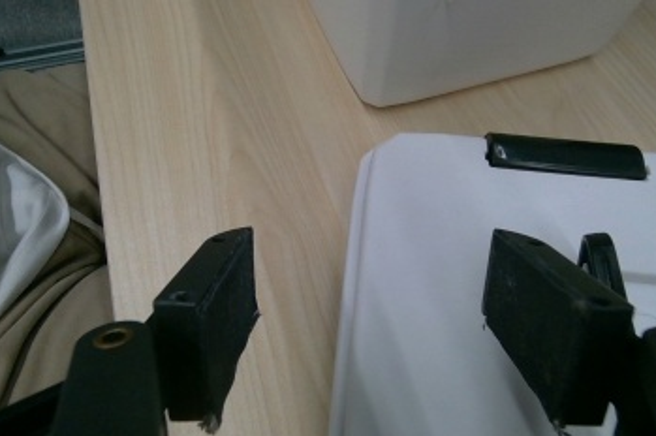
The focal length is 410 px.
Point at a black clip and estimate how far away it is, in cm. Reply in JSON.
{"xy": [564, 155], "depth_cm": 17.8}
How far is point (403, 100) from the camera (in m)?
0.219
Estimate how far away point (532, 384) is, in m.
0.083
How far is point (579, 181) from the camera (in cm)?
17.5
